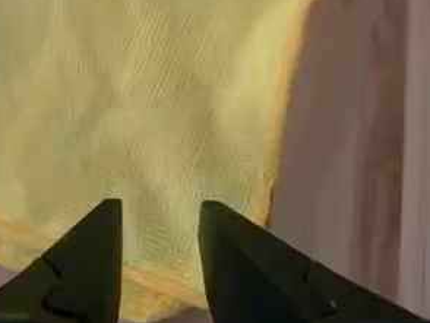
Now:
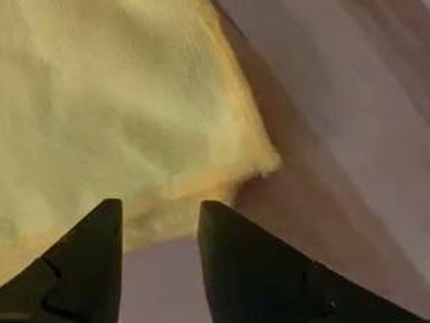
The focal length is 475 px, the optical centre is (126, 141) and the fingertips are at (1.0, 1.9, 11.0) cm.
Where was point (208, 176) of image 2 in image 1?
[169, 282]
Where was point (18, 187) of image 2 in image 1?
[10, 164]
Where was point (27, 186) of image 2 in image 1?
[19, 169]
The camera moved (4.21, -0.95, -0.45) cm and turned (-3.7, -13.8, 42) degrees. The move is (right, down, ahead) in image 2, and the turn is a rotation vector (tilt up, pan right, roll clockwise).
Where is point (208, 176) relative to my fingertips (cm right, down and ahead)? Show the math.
Match in image 1: (169, 282)
Lens distortion: small
Without the rotation = (169, 282) rotated by (3.7, 13.8, -42) degrees = (357, 151)
Parallax in x = 357 - 208 = 149 px
Pixels from centre = 357 - 126 = 231 px
Depth = (focal length * move right - pixels from centre * move ahead) / parallax = (475 * 4.21 - 231 * (-0.45)) / 149 = (1999.75 - (-103.95)) / 149 = 2103.7 / 149 = 14.1 cm
Right of the camera = (x - centre x) * depth / focal length = (208 - 126) * 14.1 / 475 = 2.4 cm
Down from the camera = (y - centre y) * depth / focal length = (176 - 141) * 14.1 / 475 = 1.0 cm
Offset = (right, down, depth) - fingertips = (2.4, 1.0, 14.1) - (1.0, 1.9, 11.0) = (1.4, -0.9, 3.1) cm
Would the fingertips close on that exact spot? no
